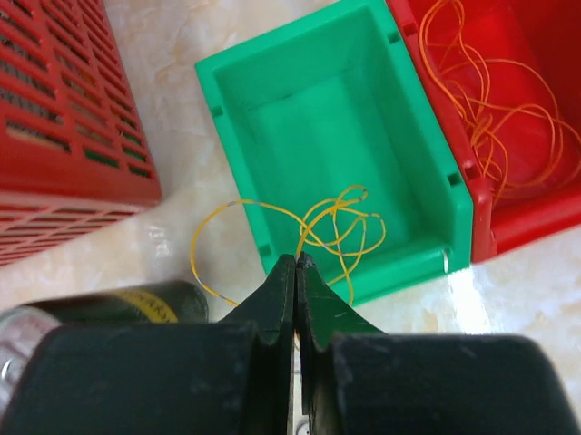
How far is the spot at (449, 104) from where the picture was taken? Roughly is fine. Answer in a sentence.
That's 19 cm.

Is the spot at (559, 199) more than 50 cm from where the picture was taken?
no

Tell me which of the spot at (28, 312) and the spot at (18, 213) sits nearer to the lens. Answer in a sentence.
It looks like the spot at (28, 312) is nearer.

